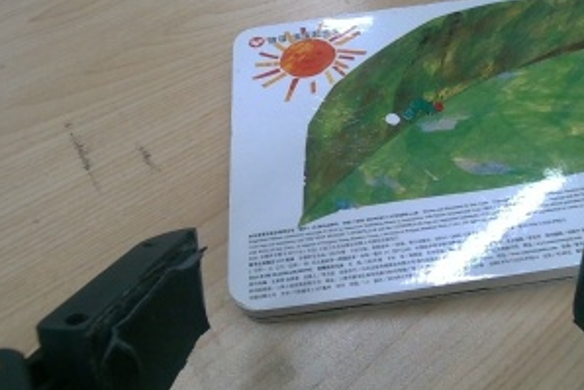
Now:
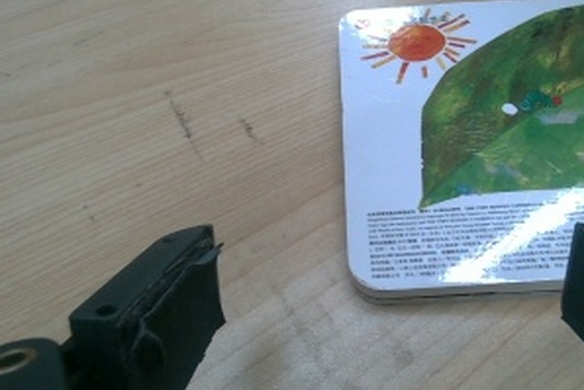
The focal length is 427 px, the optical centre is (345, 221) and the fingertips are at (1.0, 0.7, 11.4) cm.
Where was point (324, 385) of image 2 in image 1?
out of view
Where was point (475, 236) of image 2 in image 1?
[350, 250]
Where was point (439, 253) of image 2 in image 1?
[315, 270]
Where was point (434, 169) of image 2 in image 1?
[315, 185]
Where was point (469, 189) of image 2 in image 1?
[348, 203]
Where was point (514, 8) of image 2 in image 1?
[405, 16]
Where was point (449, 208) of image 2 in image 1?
[327, 224]
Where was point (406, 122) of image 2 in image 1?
[292, 140]
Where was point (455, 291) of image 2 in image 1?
[332, 305]
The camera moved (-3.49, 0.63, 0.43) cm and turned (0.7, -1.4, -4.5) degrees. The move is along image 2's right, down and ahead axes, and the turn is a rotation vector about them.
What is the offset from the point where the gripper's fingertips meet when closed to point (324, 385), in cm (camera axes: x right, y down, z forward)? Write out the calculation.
In image 1: out of view, so can't triangulate
Estimated depth ≈ 11.9 cm
Right of the camera = (x - centre x) * depth / focal length = (324 - 345) * 11.9 / 427 = -0.6 cm
Down from the camera = (y - centre y) * depth / focal length = (385 - 221) * 11.9 / 427 = 4.6 cm
Offset = (right, down, depth) - fingertips = (-0.6, 4.6, 11.9) - (1.0, 0.7, 11.4) = (-1.6, 3.9, 0.5) cm
Between the fingers? no
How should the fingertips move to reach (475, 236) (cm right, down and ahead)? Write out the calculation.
In image 1: (350, 250)
Lens distortion: small
With the camera's turn undone = (350, 250) rotated by (-0.7, 1.4, 4.5) degrees = (358, 256)
Disparity in x = 358 - 475 = -117 px
Pixels from centre = 358 - 345 = 13 px
Depth = (focal length * move right - pixels from centre * move ahead) / disparity = (427 * (-3.49) - 13 * 0.43) / (-117) = (-1490.23 - 5.59) / (-117) = -1495.82 / (-117) = 12.8 cm
Right of the camera = (x - centre x) * depth / focal length = (475 - 345) * 12.8 / 427 = 3.9 cm
Down from the camera = (y - centre y) * depth / focal length = (236 - 221) * 12.8 / 427 = 0.4 cm
Offset = (right, down, depth) - fingertips = (3.9, 0.4, 12.8) - (1.0, 0.7, 11.4) = (2.9, -0.3, 1.4) cm
Between the fingers? maybe
